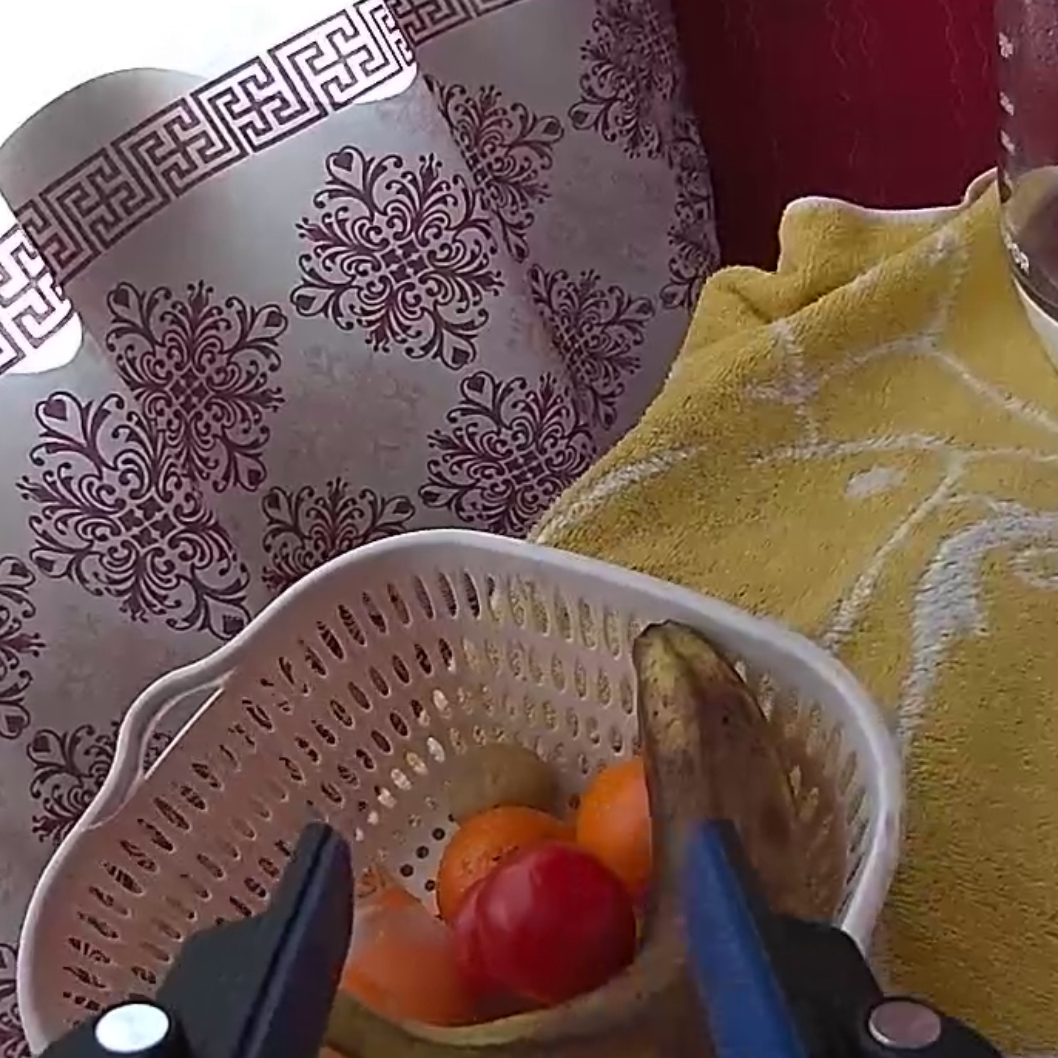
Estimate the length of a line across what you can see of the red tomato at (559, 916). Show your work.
Physical span ≈ 3.7 cm
Endpoints: (470, 979), (615, 878)
Span in the image = √((615 - 470)² + (979 - 878)²) = 177 px
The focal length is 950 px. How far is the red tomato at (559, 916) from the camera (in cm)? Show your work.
Depth = focal length · physical span / span in the image = 950 · 3.7 / 177 = 19.9 cm
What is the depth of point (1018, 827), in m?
0.197
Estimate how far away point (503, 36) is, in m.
0.553
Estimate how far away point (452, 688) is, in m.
0.260
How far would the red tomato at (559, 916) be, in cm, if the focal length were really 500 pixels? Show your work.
Depth = focal length · physical span / span in the image = 500 · 3.7 / 177 = 10.5 cm
